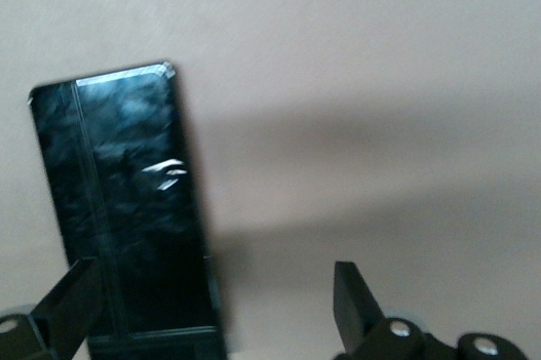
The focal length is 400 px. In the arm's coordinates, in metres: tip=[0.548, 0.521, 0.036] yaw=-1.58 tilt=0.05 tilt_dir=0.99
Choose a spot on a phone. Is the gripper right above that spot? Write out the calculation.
Phone: pixel (113, 146)
Going straight down, the gripper lands at: (228, 234)
Gap right in the image ≈ -0.054 m
Gap up in the image ≈ 0.049 m
Image right, in the arm's axes = (cos(yaw), sin(yaw)) = (cos(-1.58), sin(-1.58)) = (-0.009, -1.000)
Image up, in the arm's axes = (-sin(yaw), cos(yaw)) = (1.000, -0.009)
Move = gap right × image right + gap up × image up = -0.054 × (-0.009, -1.000) + 0.049 × (1.000, -0.009) = (0.049, 0.054) m
New position = tip + move = (0.548, 0.521) + (0.049, 0.054) = (0.597, 0.575) m
Length of the move = √(0.049² + 0.054²) = 0.073 m
Lined up (within 0.02 m)? 0.073 ≥ 0.02, so no
